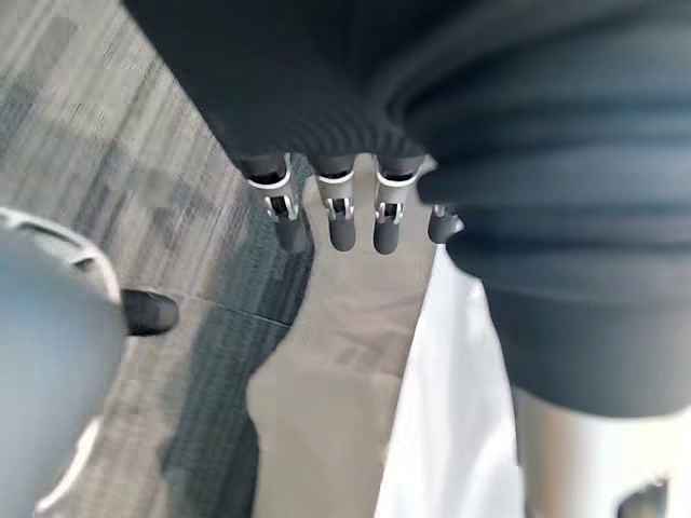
Euclidean distance the spot at pixel (611, 155) to the spot at pixel (15, 118) (cm) ... 80.4
farther of the spot at pixel (611, 155) and the spot at pixel (34, 150) ... spot at pixel (34, 150)
distance from camera to the spot at pixel (154, 341) (cm) ... 55.1
depth reading for the spot at pixel (80, 490) (cm) ... 48.8
